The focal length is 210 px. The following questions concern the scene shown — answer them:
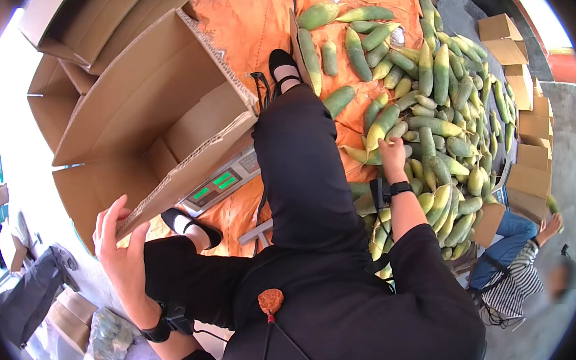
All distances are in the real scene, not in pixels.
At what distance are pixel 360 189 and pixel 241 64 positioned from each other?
0.567m

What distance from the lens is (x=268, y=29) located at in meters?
0.570

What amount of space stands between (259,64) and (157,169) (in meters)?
0.458

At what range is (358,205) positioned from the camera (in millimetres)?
654

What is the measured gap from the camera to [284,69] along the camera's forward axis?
1.809ft

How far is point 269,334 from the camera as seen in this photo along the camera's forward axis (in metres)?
0.192

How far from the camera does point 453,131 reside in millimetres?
555

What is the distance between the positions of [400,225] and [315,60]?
0.532 metres

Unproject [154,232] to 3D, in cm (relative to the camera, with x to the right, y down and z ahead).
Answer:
(-52.3, 20.3, 68.1)

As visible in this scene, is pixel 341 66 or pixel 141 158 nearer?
pixel 141 158

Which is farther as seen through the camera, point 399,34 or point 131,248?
point 399,34

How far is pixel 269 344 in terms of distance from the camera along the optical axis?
17.7cm

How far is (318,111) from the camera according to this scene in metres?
0.264

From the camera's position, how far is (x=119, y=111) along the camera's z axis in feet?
0.896

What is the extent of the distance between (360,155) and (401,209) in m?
0.289

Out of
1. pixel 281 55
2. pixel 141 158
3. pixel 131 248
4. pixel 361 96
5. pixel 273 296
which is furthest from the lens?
pixel 361 96

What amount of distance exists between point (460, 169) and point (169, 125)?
980mm

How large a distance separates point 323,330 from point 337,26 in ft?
2.770

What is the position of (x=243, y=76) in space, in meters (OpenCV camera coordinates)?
(-0.137, -0.324, 0.582)

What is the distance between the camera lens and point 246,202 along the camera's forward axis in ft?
2.217

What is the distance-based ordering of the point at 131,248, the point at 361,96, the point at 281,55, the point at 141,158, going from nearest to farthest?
1. the point at 131,248
2. the point at 141,158
3. the point at 281,55
4. the point at 361,96

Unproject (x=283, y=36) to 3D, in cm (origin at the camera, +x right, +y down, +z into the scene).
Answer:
(-1.4, -47.3, 56.8)
